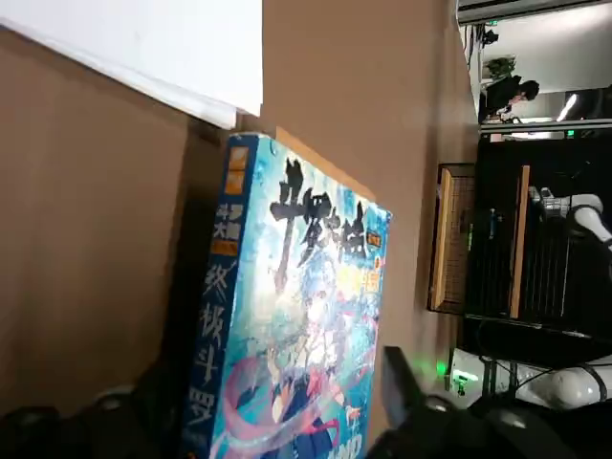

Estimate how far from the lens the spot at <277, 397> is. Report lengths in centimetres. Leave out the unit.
15.2
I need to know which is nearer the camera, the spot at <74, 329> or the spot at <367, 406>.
spot at <74, 329>
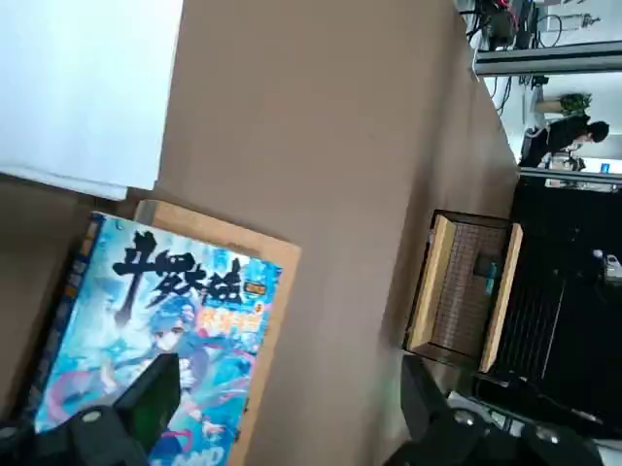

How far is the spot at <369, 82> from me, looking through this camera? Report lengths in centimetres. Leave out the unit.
45.6
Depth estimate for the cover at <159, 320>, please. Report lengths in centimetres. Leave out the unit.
22.6
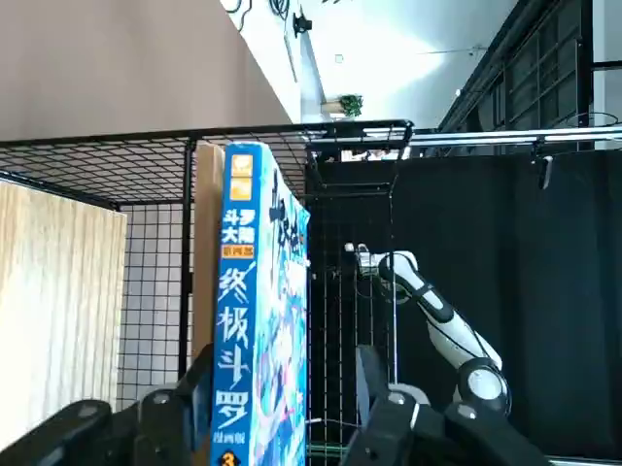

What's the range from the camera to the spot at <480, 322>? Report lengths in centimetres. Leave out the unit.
137.2
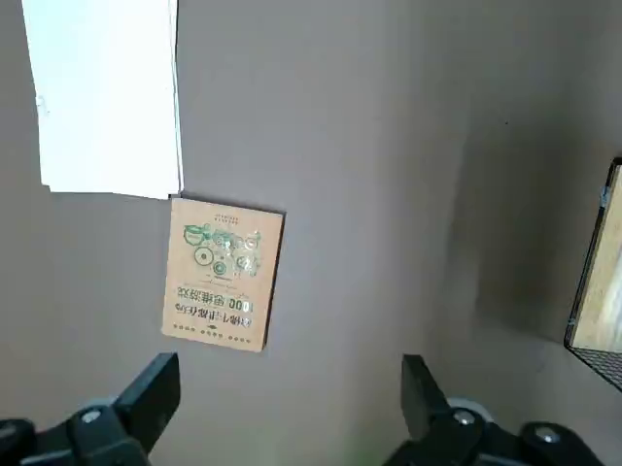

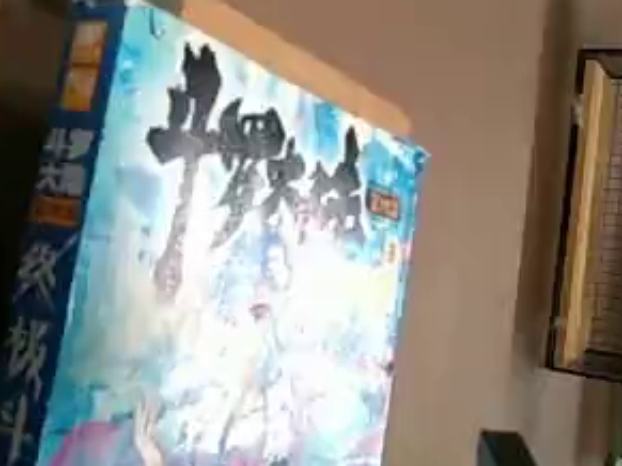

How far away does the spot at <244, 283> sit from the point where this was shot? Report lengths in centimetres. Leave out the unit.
19.7
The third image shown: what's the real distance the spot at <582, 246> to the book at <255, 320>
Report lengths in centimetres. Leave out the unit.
154.6
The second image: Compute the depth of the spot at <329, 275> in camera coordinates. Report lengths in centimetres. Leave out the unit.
46.1
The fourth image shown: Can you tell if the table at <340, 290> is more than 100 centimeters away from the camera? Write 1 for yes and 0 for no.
0
